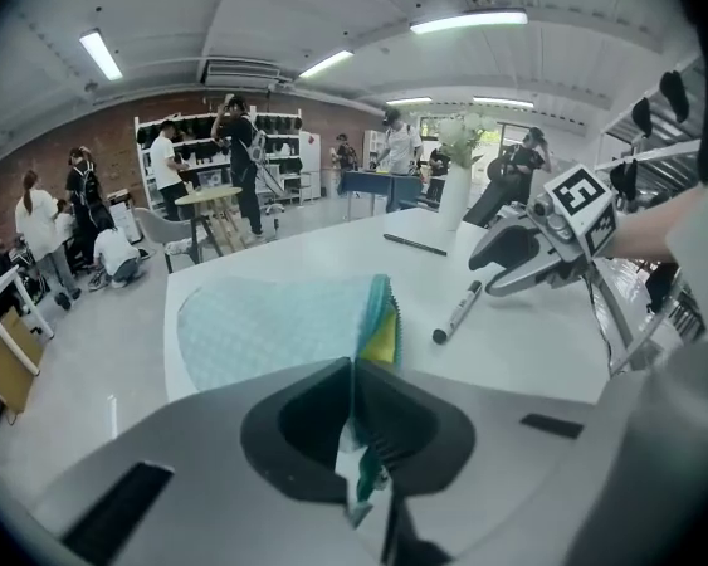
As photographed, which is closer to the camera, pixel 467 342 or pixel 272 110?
pixel 467 342

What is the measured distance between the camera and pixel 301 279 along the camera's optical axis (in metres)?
0.281

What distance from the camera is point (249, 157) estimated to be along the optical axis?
1712 mm

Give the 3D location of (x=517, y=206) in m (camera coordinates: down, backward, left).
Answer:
(-0.856, -1.725, -1.927)

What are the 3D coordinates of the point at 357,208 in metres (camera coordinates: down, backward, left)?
(-1.506, -3.634, -0.080)

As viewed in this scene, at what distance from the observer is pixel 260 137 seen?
1.660m

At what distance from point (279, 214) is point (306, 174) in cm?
127.0

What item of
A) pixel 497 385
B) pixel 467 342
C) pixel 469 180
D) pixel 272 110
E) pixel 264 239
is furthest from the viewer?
pixel 272 110

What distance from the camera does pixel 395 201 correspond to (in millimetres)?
1993

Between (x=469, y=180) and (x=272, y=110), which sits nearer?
(x=469, y=180)

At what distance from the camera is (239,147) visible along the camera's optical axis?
63.22 inches

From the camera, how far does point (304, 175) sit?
12.253 feet

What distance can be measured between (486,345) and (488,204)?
1.060 m

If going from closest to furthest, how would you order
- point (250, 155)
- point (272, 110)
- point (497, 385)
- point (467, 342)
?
point (497, 385) < point (467, 342) < point (250, 155) < point (272, 110)

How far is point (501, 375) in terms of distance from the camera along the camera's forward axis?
6.24 inches

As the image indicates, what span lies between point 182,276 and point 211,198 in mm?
1307

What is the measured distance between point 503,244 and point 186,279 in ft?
1.610

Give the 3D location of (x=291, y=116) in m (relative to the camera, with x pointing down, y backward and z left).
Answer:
(-3.305, -2.867, 1.249)

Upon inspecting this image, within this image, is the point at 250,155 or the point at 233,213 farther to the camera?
the point at 233,213

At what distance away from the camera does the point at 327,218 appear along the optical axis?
10.456 ft

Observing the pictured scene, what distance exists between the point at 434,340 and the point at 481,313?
0.097 meters

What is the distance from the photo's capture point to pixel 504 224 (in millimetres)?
219

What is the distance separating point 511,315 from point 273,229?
294.7 centimetres
